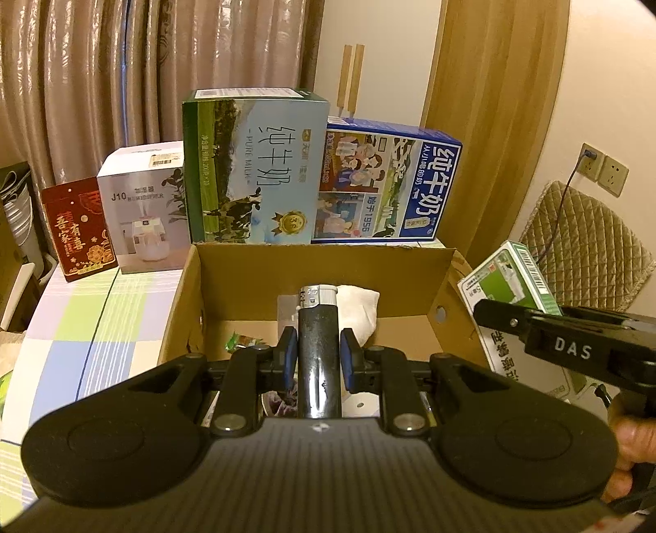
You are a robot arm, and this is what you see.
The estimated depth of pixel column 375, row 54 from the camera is 27.6 inches.
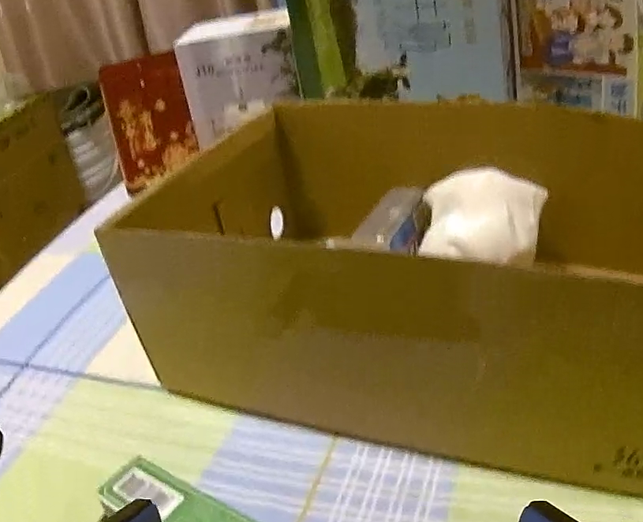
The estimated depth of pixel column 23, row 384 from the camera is 17.2 inches.
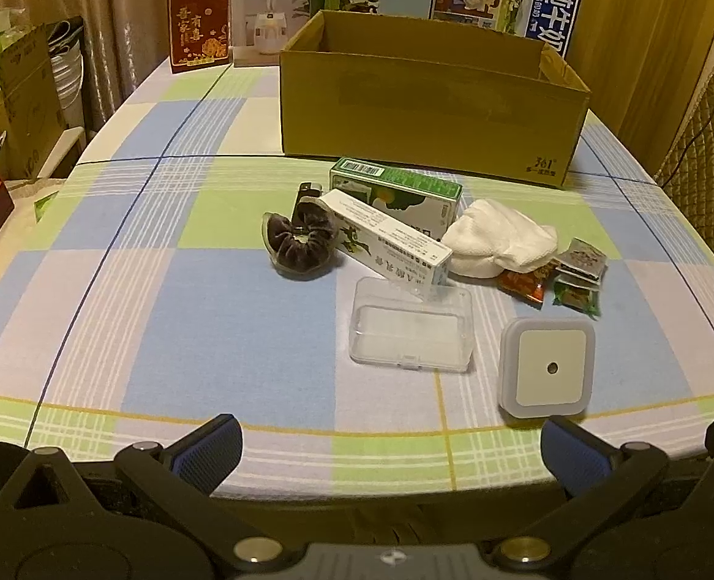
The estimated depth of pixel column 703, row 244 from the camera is 18.2 inches.
